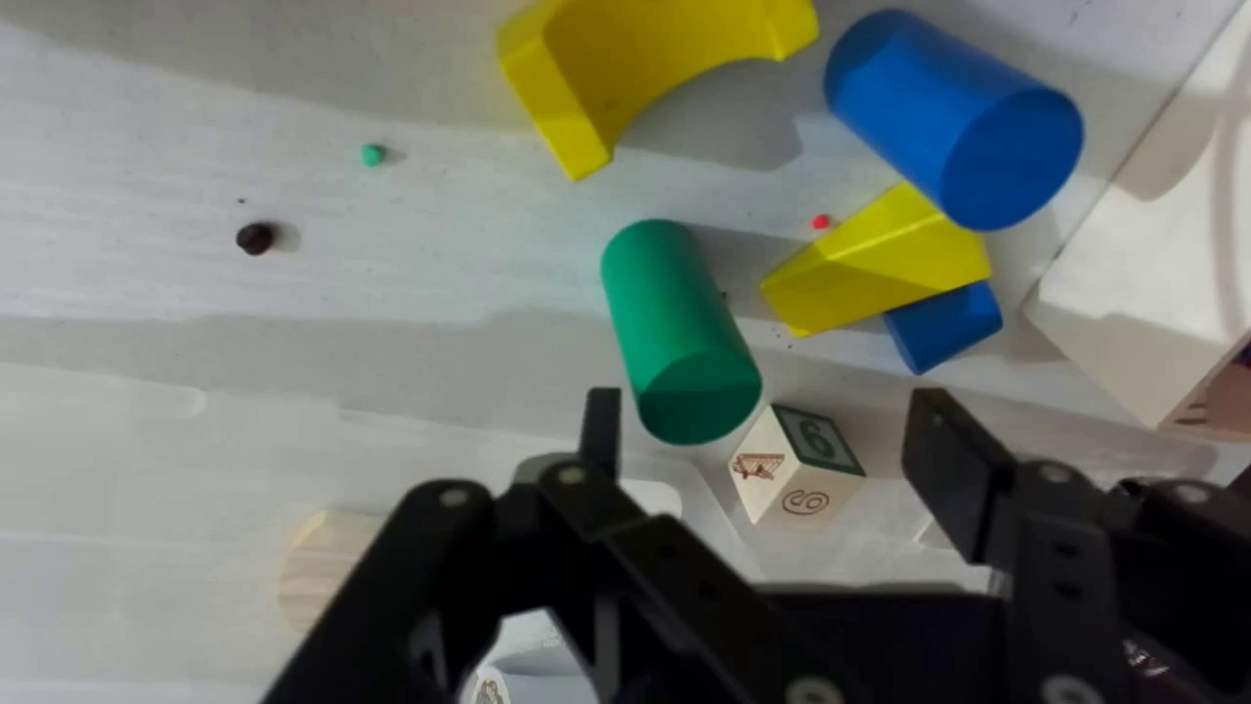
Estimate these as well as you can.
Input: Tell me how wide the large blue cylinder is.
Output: 29 mm
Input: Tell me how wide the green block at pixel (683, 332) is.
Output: 27 mm
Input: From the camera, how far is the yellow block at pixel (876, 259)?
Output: 202 mm
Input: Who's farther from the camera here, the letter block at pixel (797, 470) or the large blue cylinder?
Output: the letter block
